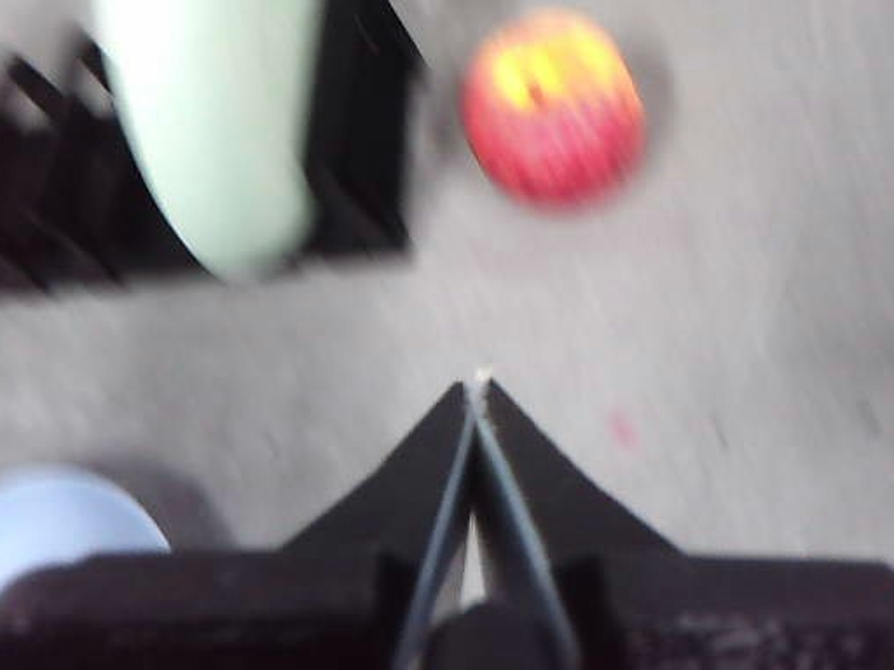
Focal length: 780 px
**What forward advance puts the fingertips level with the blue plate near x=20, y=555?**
177 mm

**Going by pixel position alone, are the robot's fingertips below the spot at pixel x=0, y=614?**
No

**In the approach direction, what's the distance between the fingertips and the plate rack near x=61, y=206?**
265 mm

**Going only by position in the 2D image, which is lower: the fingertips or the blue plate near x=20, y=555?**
The blue plate near x=20, y=555

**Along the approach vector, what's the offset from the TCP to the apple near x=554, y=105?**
205 mm

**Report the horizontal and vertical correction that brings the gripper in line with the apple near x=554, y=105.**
Right 32 mm, up 11 mm

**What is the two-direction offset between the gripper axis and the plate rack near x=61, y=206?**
Left 209 mm, down 52 mm

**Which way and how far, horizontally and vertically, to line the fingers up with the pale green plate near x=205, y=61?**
Left 86 mm, up 37 mm

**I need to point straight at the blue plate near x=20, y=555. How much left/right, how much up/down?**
Left 214 mm, down 195 mm

